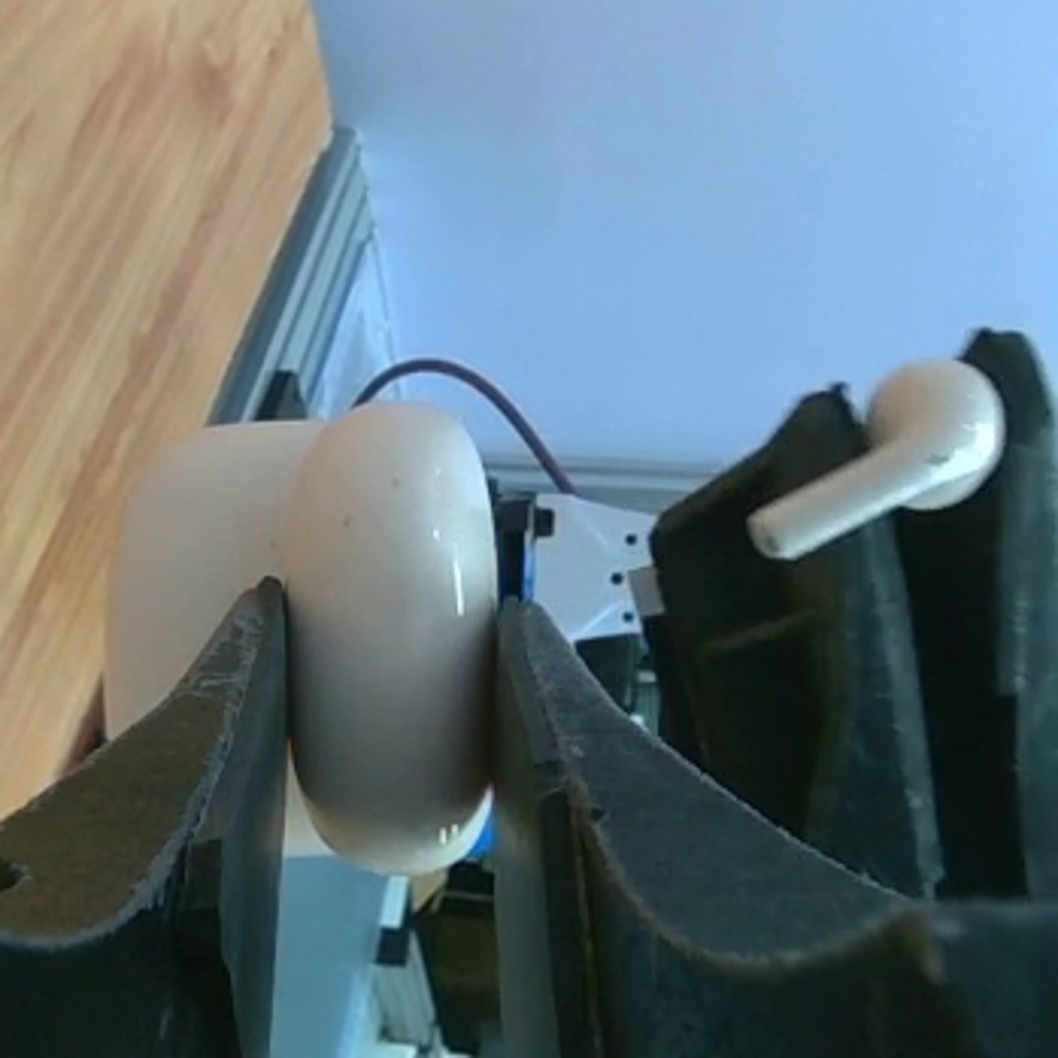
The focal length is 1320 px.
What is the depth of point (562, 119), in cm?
79.8
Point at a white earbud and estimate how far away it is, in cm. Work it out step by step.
Position in the image: (935, 407)
Edges: (809, 554), (983, 380)
Span in the image = √((983 − 809)² + (554 − 380)²) = 246 px
Physical span ≈ 2.7 cm
Distance = focal length × physical span ÷ span in the image = 1320 × 2.7 ÷ 246 = 14.5 cm
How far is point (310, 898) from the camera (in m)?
0.80
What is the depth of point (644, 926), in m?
0.06
